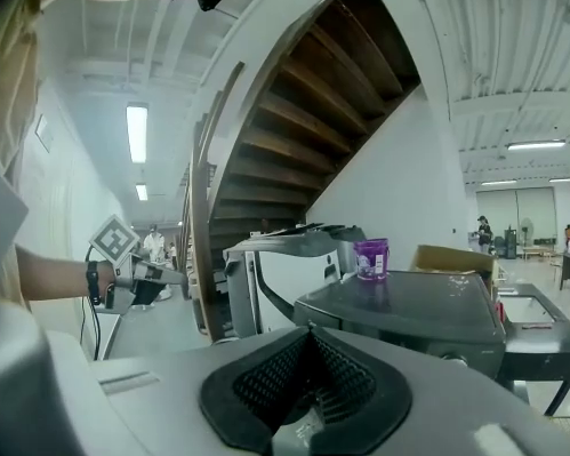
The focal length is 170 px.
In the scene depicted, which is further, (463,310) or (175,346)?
(175,346)

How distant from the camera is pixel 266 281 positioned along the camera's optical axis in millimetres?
870

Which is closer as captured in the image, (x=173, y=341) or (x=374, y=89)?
(x=374, y=89)

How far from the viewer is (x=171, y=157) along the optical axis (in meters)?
2.527

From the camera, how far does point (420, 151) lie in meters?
1.278

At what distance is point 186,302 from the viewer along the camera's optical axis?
9.957ft

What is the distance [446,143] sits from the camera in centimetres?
122.8

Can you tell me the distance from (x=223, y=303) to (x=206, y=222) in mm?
970

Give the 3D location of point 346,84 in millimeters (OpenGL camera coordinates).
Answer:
(443, 1161, -1113)

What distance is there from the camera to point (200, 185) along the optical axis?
1.671 metres

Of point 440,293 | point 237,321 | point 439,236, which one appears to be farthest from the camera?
point 439,236

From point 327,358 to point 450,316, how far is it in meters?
0.435

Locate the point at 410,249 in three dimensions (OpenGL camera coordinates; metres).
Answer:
(1.219, -0.197, -1.406)

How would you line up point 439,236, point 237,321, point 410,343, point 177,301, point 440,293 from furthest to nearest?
point 177,301, point 439,236, point 237,321, point 440,293, point 410,343

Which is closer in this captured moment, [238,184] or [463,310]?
[463,310]

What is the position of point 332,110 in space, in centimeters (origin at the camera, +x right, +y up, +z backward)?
(37.0, 99.8, -127.8)

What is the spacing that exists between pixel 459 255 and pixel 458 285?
2.021 feet

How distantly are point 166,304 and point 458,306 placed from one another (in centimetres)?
402.4

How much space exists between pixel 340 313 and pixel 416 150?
5.653 feet

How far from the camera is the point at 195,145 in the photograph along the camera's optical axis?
65.36 inches

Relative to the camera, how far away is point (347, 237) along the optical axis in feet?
4.650

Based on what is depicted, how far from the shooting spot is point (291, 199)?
207.7 centimetres

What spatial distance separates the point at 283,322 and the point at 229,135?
4.353ft
